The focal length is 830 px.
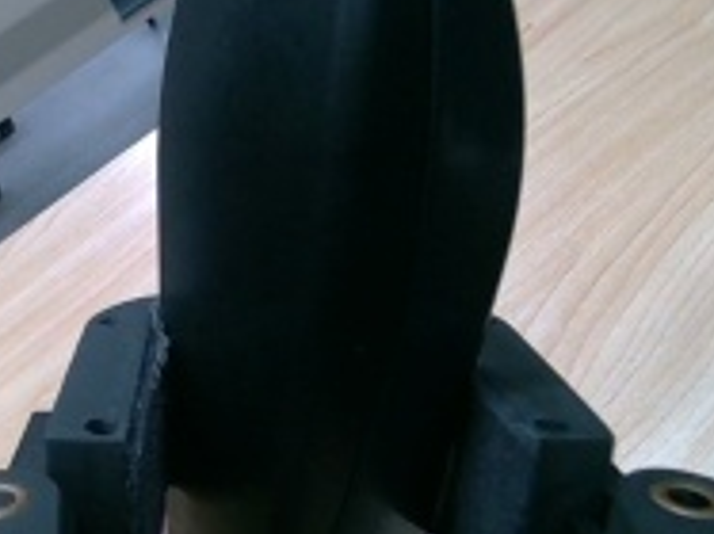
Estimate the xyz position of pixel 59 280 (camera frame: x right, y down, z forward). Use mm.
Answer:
(-179, 7, 479)

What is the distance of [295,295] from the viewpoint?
0.078 m

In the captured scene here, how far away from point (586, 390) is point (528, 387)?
24.8cm

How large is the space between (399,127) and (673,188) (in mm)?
345

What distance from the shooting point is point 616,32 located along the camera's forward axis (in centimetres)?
49.8

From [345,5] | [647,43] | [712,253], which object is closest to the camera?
[345,5]

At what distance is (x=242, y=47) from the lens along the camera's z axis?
80 mm

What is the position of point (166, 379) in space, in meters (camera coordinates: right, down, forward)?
(-0.022, 0.013, 0.093)

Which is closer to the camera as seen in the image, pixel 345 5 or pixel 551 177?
pixel 345 5

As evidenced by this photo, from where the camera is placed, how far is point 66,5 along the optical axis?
5.036 feet

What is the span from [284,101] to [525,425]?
37 mm

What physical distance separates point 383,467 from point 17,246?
1.634 feet

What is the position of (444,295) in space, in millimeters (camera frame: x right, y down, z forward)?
(8, 3, 80)

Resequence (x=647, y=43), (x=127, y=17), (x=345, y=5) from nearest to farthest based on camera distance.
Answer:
(x=345, y=5)
(x=647, y=43)
(x=127, y=17)

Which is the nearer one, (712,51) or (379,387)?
(379,387)

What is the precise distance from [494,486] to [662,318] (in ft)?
0.906

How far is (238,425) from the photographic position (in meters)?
0.085

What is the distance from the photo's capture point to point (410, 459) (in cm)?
8.5

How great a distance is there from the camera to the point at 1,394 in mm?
416

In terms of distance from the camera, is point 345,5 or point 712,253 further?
point 712,253

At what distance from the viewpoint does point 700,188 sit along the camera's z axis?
387 millimetres

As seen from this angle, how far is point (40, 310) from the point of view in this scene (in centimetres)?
46.1
